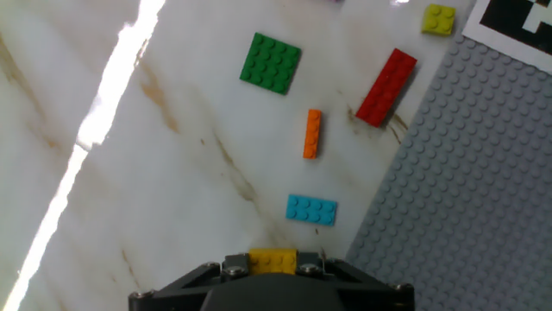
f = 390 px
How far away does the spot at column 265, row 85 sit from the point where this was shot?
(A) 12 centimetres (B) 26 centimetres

(B)

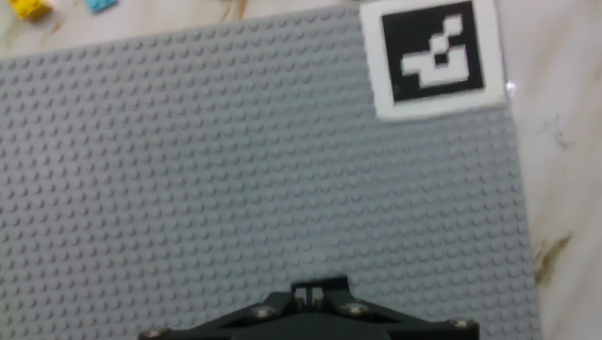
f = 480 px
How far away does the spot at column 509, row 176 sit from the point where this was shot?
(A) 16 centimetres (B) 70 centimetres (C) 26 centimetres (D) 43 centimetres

(C)

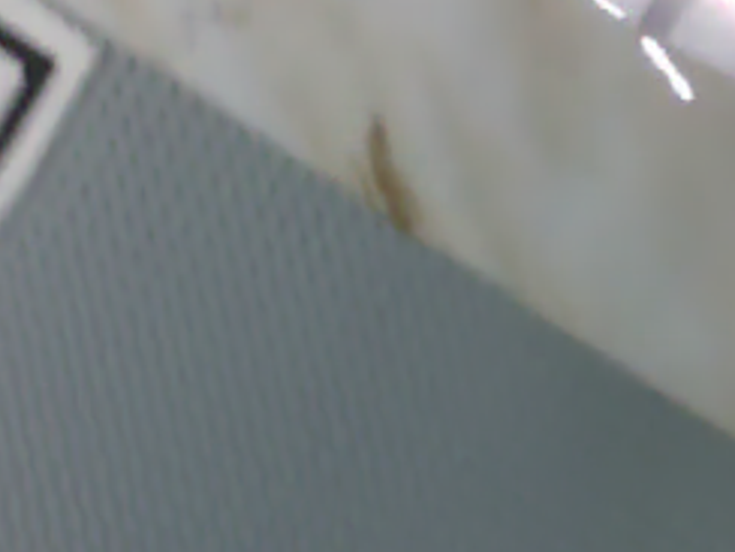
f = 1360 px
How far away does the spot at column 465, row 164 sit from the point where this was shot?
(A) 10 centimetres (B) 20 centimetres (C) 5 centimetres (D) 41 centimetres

(D)

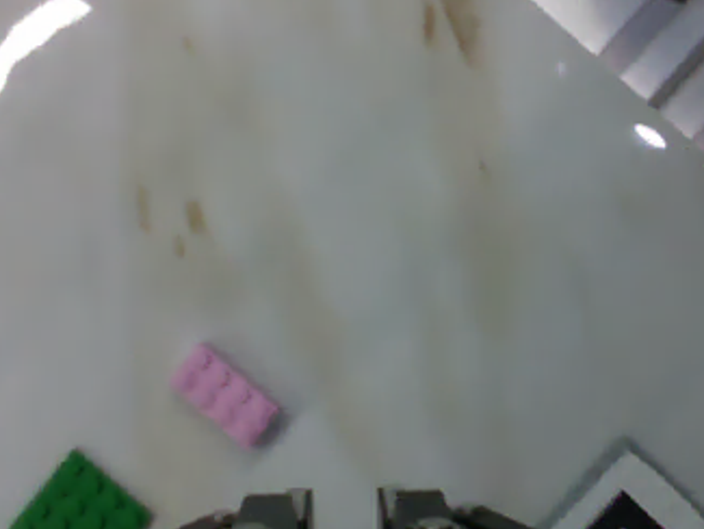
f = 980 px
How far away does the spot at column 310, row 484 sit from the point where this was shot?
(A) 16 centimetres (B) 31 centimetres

(B)

